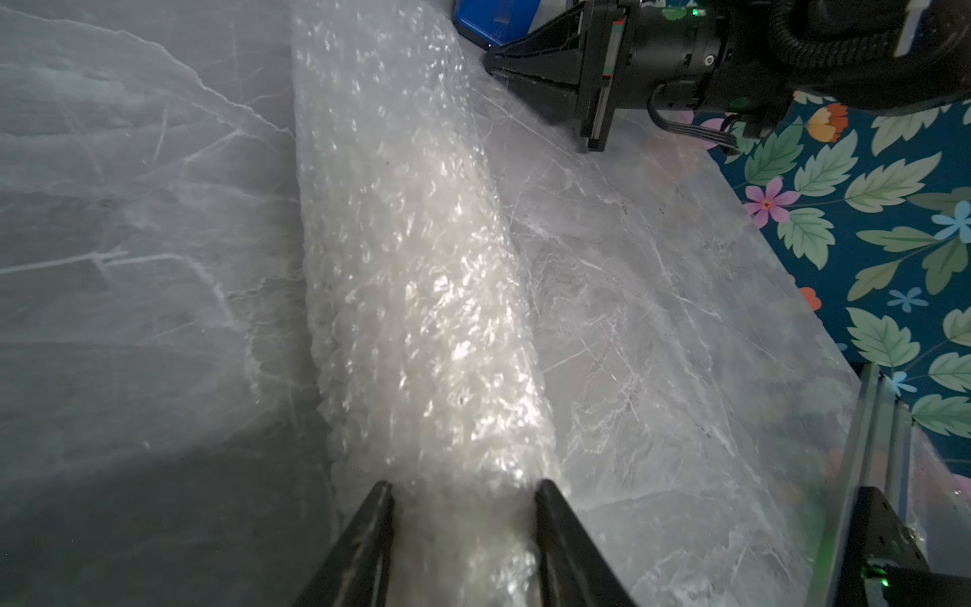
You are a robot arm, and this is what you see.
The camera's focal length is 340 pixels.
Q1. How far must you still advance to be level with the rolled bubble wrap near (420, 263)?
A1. 0.033 metres along the approach axis.

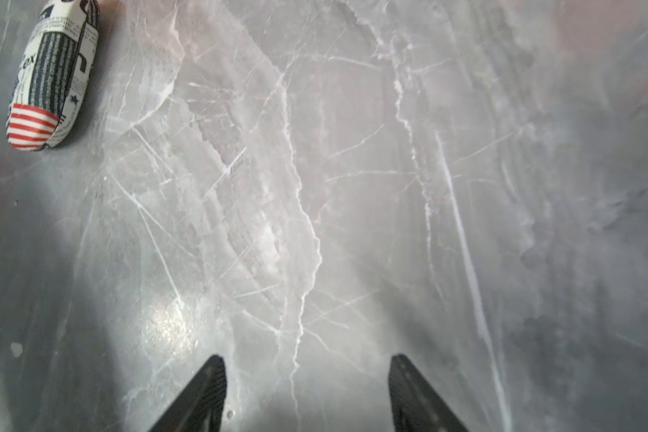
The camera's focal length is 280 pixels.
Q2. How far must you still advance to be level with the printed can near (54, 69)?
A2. 0.207 metres along the approach axis.

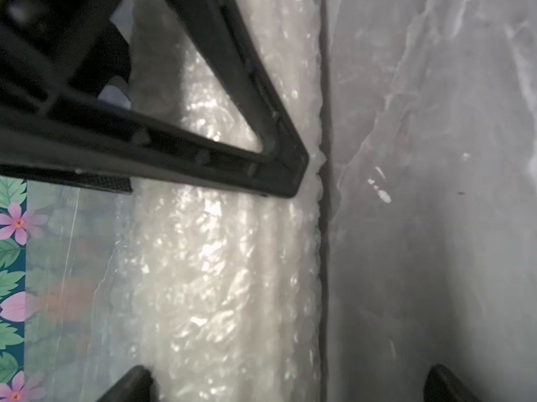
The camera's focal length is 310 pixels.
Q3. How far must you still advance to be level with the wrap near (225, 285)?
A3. 0.012 metres along the approach axis.

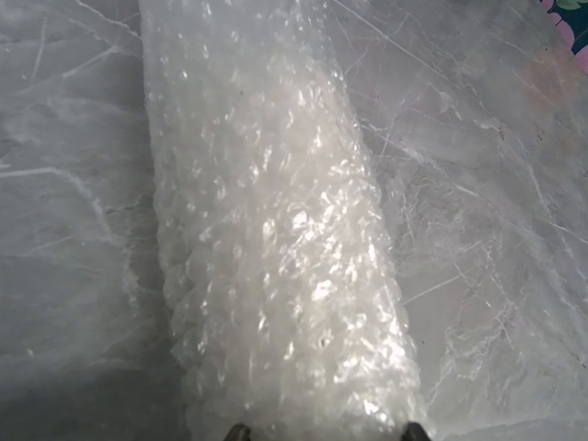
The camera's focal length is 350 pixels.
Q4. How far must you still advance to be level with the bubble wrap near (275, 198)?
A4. 0.035 metres along the approach axis.

